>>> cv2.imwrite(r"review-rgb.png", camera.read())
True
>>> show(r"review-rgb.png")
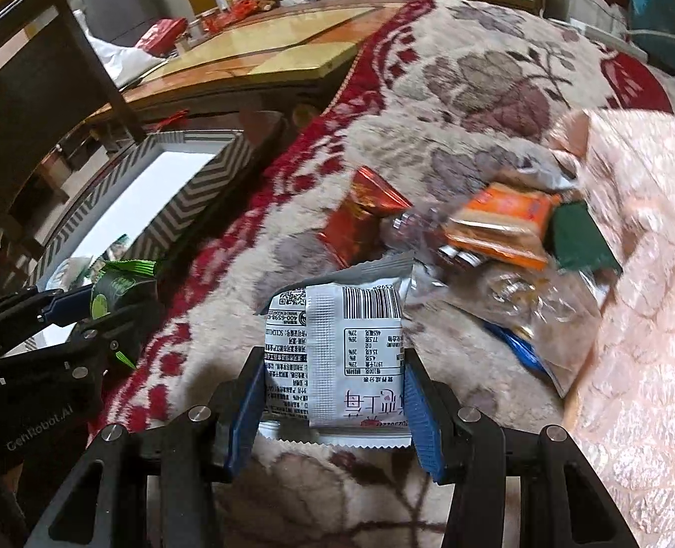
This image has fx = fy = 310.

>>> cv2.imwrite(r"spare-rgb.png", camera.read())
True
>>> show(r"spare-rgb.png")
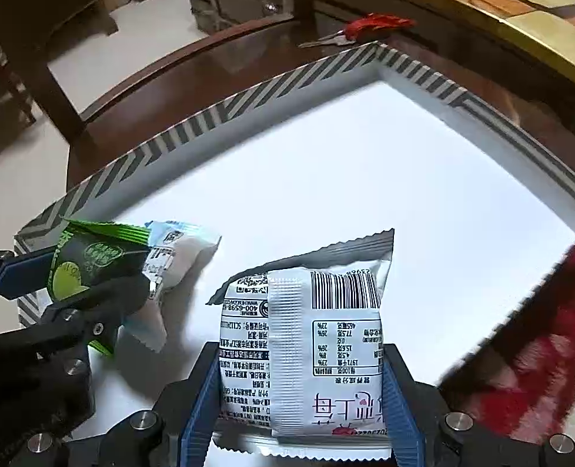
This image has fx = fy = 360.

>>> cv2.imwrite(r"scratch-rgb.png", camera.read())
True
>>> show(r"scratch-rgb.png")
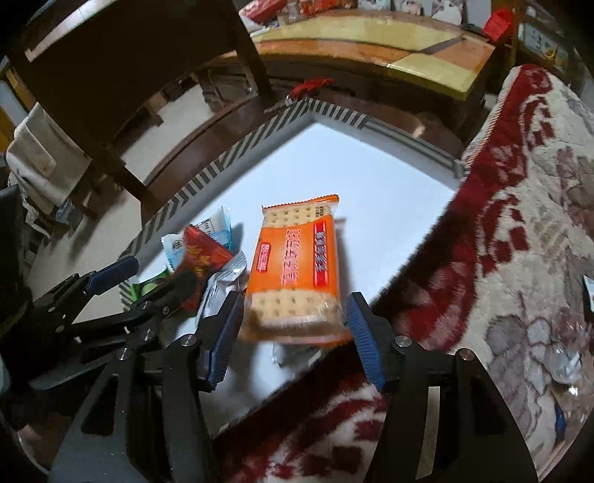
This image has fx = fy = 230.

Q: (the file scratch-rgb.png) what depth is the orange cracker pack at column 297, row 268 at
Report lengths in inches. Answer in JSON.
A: {"answer_in": 5.7}
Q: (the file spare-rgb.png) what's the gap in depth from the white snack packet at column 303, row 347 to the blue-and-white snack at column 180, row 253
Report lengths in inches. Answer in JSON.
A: {"answer_in": 3.5}
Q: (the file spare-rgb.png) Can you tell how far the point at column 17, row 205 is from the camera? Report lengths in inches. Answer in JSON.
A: {"answer_in": 37.2}
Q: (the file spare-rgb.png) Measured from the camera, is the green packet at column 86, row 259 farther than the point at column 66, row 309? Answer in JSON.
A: {"answer": true}
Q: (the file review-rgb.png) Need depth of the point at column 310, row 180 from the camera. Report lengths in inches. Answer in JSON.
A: {"answer_in": 11.4}
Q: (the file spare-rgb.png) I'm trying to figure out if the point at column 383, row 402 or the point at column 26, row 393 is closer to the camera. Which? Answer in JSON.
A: {"answer": "point at column 26, row 393"}
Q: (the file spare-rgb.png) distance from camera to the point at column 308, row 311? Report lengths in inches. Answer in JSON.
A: {"answer_in": 4.0}
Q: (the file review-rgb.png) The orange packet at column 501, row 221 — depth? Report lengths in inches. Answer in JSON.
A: {"answer_in": 6.3}
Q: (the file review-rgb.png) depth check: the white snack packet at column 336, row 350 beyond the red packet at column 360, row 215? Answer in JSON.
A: {"answer": false}
